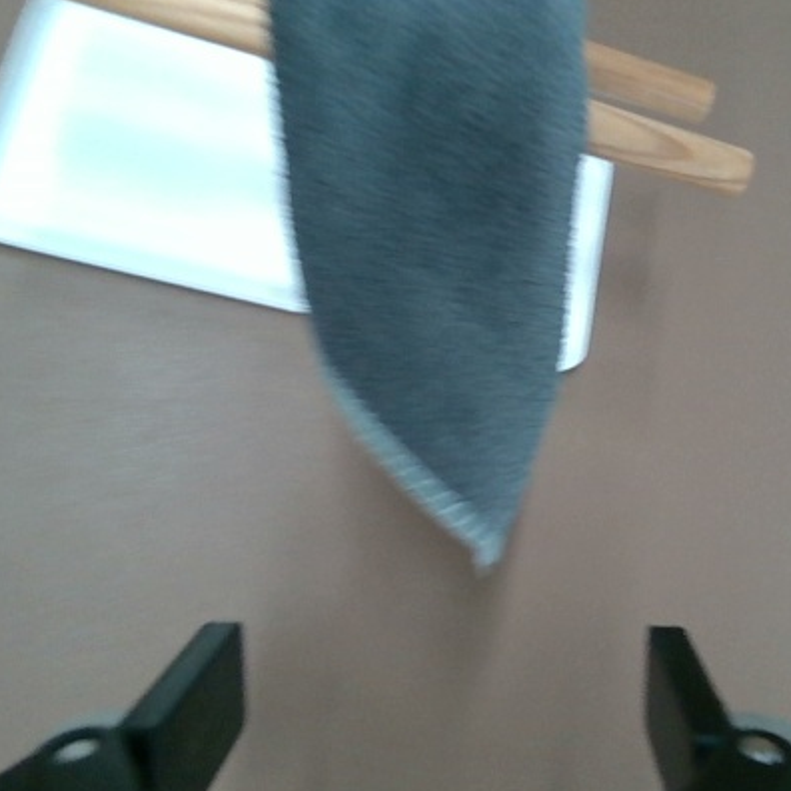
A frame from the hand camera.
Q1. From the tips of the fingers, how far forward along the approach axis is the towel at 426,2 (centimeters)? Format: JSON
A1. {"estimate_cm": 1.6}

